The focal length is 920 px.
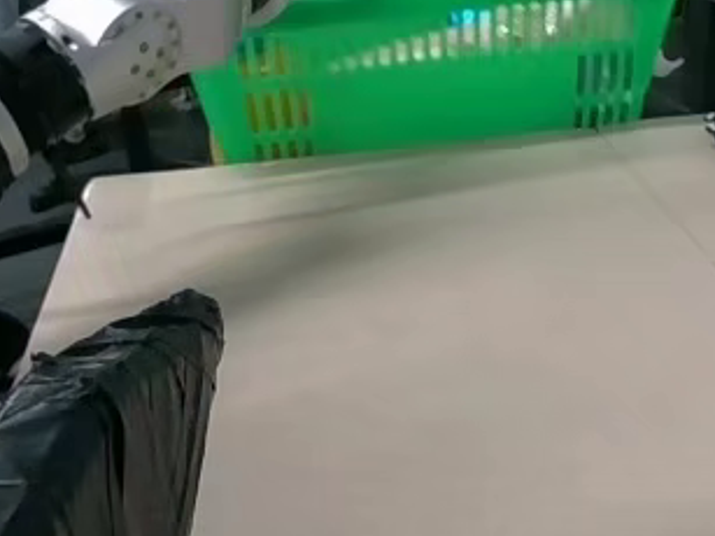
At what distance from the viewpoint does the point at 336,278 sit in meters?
0.51

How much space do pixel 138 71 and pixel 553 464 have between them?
279mm

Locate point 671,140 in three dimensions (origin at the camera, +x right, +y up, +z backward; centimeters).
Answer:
(22.5, 9.0, -63.9)

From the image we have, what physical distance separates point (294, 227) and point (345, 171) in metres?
0.08

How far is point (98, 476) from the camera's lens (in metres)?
0.07

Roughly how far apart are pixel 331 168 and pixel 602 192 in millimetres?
187

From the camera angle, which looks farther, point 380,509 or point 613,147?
point 613,147

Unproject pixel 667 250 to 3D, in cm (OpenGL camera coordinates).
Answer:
(17.8, 1.0, -51.4)

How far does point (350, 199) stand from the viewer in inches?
23.66

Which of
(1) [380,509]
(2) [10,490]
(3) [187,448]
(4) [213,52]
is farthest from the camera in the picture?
(4) [213,52]

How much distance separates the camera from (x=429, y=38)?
2.087 feet

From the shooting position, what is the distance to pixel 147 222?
599mm

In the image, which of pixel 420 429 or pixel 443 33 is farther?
pixel 443 33

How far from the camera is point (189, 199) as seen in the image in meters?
0.63

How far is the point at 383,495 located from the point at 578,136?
37.8cm

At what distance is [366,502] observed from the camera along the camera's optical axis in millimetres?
368

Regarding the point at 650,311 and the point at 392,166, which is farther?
the point at 392,166

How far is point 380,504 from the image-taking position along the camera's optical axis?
36.6cm

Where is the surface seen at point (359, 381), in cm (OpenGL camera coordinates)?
(0.2, -5.3, -43.4)

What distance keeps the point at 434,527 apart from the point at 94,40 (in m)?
0.27

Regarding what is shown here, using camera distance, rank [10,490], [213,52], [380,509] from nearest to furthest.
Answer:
1. [10,490]
2. [380,509]
3. [213,52]

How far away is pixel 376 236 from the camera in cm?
55.2
